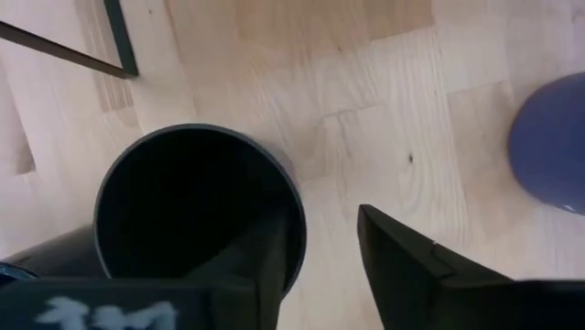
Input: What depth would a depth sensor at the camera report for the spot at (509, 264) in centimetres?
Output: 23.2 cm
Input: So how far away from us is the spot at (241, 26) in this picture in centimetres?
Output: 22.1 cm
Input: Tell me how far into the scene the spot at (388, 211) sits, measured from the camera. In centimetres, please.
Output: 23.1 cm
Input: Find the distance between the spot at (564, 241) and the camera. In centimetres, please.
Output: 22.8 cm
